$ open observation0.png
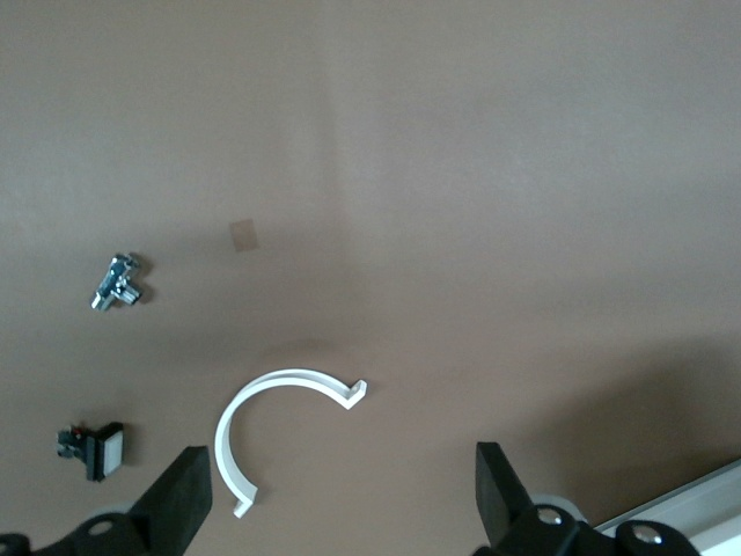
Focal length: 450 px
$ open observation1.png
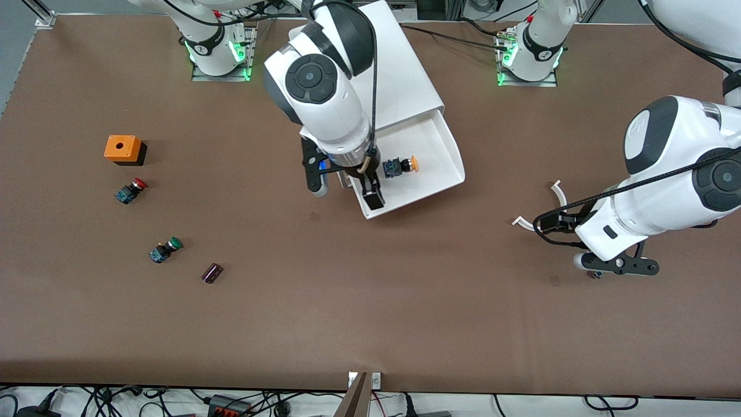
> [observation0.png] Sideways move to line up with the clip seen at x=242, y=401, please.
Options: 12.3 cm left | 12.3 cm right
12.3 cm left
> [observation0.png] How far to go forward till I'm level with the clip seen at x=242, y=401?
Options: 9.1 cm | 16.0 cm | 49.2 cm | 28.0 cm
28.0 cm
